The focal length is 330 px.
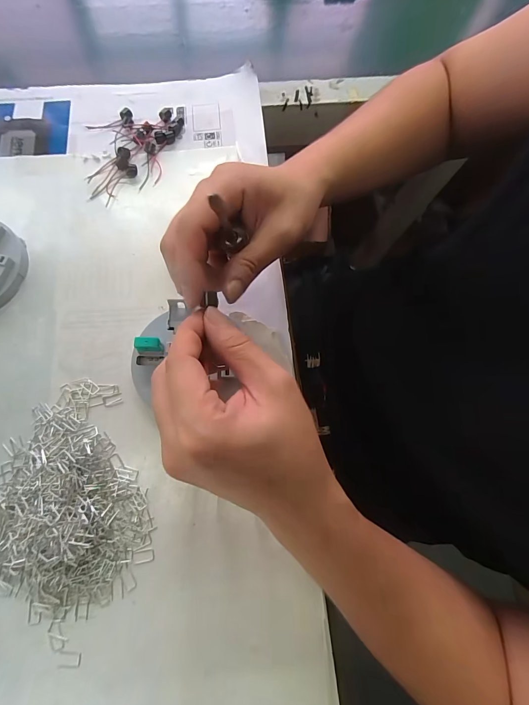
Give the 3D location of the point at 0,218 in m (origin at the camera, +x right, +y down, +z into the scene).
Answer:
(-0.270, -0.138, 0.295)

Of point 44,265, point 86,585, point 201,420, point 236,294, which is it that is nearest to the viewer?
point 201,420

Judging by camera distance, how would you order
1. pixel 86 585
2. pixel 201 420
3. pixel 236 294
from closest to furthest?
pixel 201 420 → pixel 236 294 → pixel 86 585

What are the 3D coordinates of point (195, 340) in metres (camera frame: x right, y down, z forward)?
(-0.041, -0.008, 0.182)

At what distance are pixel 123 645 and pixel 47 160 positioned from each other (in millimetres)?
450

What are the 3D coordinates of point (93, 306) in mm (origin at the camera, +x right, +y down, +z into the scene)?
(-166, -46, 293)

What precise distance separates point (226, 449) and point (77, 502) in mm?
166

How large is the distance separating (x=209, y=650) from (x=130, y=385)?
20.4cm

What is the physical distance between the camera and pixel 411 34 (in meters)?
0.81

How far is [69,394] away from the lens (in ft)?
0.89

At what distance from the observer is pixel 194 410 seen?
0.511ft

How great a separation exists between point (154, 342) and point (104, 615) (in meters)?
0.20

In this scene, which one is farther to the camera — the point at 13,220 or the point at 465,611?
the point at 13,220

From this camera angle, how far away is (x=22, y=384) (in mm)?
266

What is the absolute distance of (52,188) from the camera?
12.40 inches

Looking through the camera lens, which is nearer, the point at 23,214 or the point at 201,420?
the point at 201,420

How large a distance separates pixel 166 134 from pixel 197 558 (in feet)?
1.35

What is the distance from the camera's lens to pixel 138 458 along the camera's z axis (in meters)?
0.27

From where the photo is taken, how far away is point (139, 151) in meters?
0.34

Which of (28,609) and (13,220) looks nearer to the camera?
(28,609)

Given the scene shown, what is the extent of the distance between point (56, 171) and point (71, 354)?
20.9 centimetres

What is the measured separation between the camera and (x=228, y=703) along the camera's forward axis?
0.24 metres

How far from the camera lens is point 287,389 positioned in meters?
0.18
